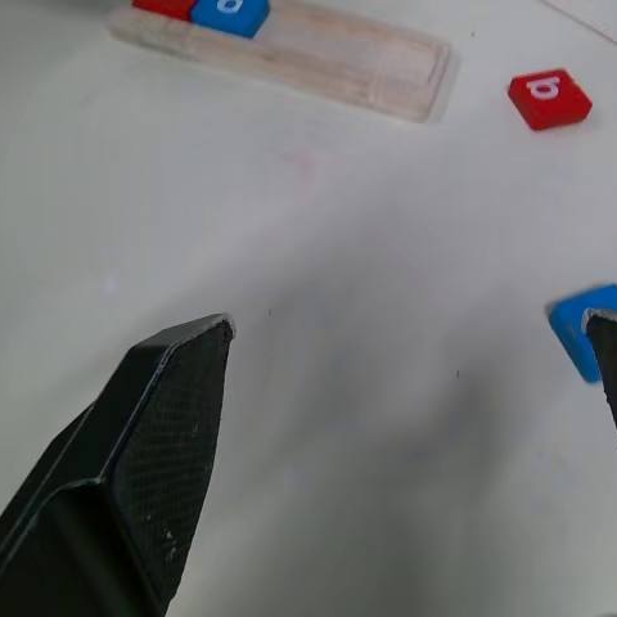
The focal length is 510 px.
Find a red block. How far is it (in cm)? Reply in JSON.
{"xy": [548, 99], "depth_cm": 24.5}
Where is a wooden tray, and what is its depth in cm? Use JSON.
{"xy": [333, 54], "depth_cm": 26.0}
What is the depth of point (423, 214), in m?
0.211
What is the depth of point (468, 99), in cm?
25.0
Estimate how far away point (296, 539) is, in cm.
14.1
